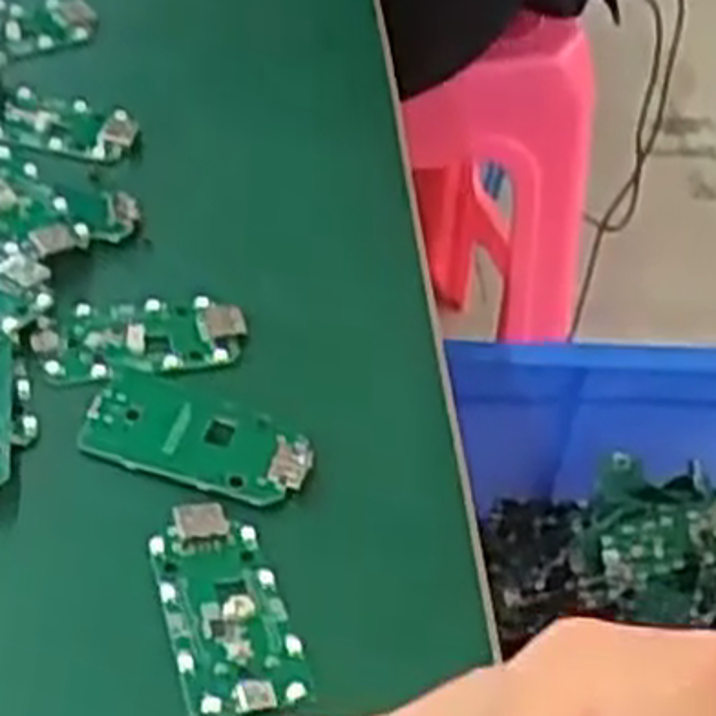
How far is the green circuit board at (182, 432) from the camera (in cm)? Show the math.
Edges: (89, 406), (310, 474)
Actual size ≈ 6.6 cm
Size in pixels = √((310 − 89)² + (474 − 406)²) = 231 px
Focal length ≈ 1450 px
Depth = focal length × actual size / size in pixels = 1450 × 6.6 / 231 = 41.4 cm
